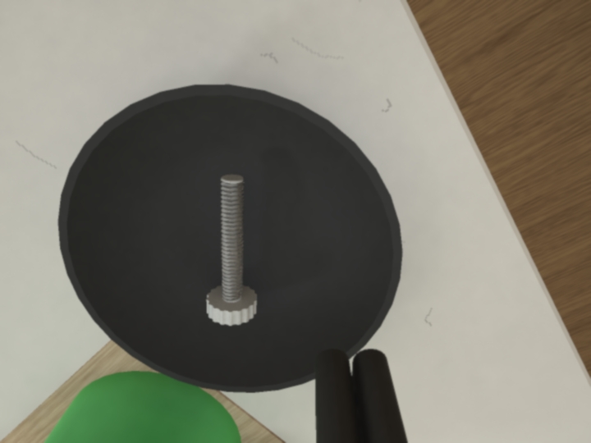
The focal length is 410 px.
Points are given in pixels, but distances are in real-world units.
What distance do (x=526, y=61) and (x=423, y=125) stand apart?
1.005 meters

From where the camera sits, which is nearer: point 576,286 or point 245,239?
point 245,239

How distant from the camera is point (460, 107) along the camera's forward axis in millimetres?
1003

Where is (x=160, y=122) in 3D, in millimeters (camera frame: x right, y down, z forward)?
(-42, -31, 130)

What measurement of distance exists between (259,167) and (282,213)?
0.76 inches

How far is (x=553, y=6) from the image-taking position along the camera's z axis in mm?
908

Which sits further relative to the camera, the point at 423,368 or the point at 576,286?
the point at 576,286

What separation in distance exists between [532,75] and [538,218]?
14.63 inches

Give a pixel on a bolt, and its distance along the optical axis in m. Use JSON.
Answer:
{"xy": [232, 295], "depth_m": 0.155}

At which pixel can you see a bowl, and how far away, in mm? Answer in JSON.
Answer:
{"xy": [171, 237], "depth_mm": 162}

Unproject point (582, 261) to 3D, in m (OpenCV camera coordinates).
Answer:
(0.793, 0.110, 1.145)

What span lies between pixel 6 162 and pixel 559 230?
126.0cm

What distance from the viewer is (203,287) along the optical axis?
170mm

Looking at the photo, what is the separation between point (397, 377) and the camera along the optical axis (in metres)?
0.188

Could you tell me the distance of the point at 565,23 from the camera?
0.920 metres

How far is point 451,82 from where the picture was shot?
98.2 cm

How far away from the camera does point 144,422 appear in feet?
0.554

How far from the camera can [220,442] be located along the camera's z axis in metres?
0.185

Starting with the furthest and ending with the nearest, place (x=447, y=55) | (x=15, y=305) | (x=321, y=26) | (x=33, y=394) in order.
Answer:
(x=447, y=55) > (x=33, y=394) > (x=15, y=305) > (x=321, y=26)
